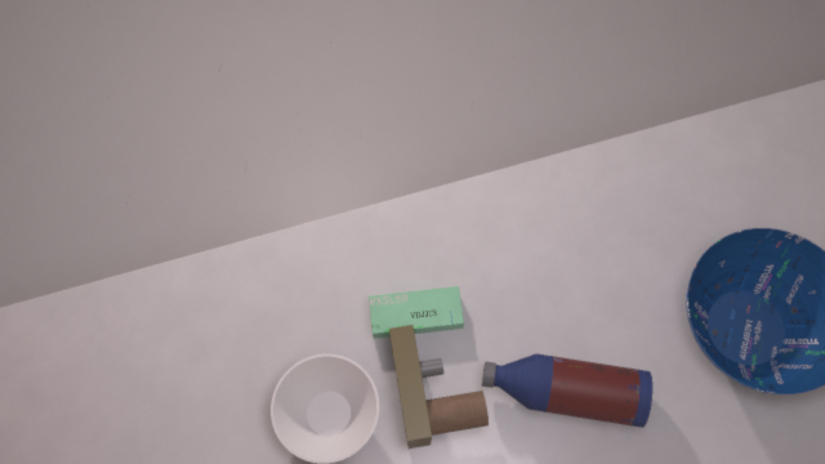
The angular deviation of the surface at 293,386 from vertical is 36 degrees.
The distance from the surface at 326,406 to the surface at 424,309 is 0.17 meters.
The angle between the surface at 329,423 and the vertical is 90 degrees.
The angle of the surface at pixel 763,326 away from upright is 90 degrees.
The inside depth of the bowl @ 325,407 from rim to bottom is 0.05 meters.
